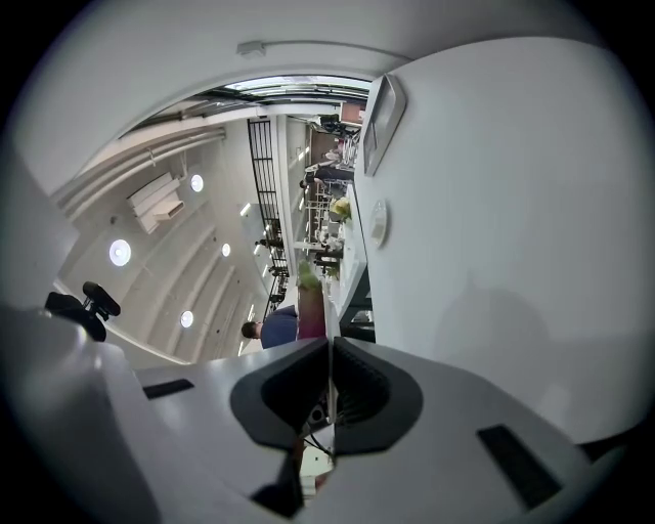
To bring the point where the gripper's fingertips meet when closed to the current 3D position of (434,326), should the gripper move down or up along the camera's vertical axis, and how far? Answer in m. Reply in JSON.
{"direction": "down", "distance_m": 0.039}

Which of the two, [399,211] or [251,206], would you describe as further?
[251,206]

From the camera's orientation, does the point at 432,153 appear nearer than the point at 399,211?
Yes

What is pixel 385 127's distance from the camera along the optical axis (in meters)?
0.336

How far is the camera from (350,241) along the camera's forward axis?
894mm

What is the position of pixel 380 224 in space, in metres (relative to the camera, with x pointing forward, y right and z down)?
(0.415, 0.136, -0.117)

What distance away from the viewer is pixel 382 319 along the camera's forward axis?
0.404m

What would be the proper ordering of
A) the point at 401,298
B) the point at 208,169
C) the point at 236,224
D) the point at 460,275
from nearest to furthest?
the point at 460,275, the point at 401,298, the point at 208,169, the point at 236,224

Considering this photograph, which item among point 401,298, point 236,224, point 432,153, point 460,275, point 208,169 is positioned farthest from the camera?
point 236,224

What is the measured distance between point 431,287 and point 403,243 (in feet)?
0.419

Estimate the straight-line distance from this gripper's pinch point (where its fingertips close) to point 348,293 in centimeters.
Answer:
68.3

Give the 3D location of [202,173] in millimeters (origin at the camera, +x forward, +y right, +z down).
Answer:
(3780, -4287, -3079)

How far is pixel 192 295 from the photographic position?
12.971 feet

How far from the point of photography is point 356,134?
3.150 m

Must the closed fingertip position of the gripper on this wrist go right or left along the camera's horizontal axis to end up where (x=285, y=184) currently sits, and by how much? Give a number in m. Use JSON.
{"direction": "left", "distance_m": 1.676}

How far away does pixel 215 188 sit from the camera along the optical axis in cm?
450.6

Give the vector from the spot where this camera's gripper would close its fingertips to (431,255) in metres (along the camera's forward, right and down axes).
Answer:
(0.118, 0.168, -0.071)

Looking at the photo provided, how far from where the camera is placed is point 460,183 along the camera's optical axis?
15.6 centimetres

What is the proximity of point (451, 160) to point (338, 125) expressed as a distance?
13.829ft

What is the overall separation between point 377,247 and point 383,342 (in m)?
0.270

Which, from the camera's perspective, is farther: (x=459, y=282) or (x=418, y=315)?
(x=418, y=315)

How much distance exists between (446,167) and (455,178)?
0.098 ft

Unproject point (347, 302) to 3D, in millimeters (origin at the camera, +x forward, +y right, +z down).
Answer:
(861, 90, 205)

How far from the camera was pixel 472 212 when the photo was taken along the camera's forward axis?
0.142 meters

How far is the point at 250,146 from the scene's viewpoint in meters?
4.046

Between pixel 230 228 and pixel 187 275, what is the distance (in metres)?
2.505

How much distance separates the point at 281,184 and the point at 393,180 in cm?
579.5
